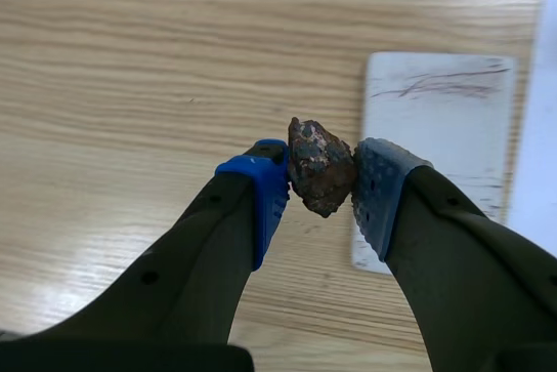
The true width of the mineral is 2.2 cm.
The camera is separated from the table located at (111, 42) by 21.5 cm.
